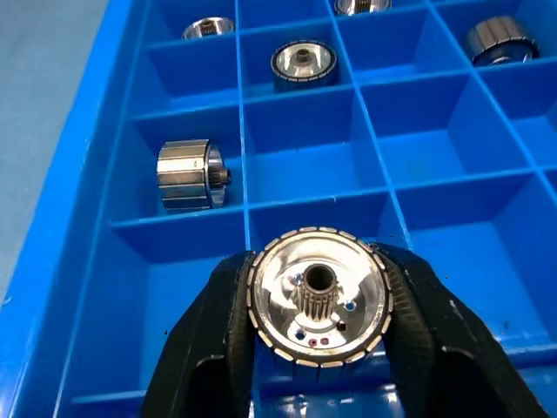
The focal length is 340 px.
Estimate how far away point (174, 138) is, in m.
0.16
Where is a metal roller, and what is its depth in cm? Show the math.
Pixel: (192, 173)
Opposite edges: (157, 178), (229, 171)
Size in the image = √((229 − 157)² + (178 − 171)²) = 72 px
True size ≈ 2.9 cm
Depth = focal length × true size ÷ size in the image = 340 × 2.9 ÷ 72 = 13.7 cm
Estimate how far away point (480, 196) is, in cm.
12.4
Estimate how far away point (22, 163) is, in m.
0.20
